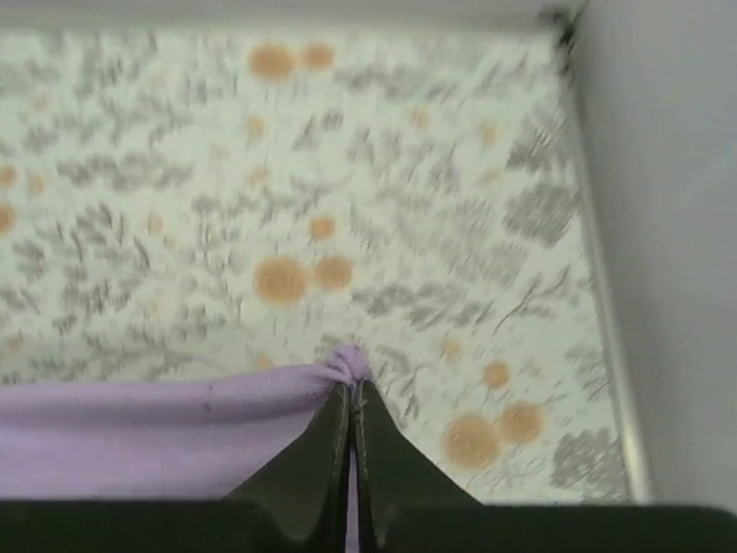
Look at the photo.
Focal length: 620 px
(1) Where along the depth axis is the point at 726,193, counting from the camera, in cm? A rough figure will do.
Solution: 39 centimetres from the camera.
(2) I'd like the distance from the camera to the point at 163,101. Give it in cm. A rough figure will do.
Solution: That's 52 centimetres.
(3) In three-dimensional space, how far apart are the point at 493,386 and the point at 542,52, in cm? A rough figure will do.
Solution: My estimate is 31 centimetres.
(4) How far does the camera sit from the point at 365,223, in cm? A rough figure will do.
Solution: 49 centimetres, roughly.
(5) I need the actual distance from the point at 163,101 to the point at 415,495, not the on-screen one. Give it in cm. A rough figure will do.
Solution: Around 50 centimetres.
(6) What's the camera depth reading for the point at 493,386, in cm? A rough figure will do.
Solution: 45 centimetres or so.
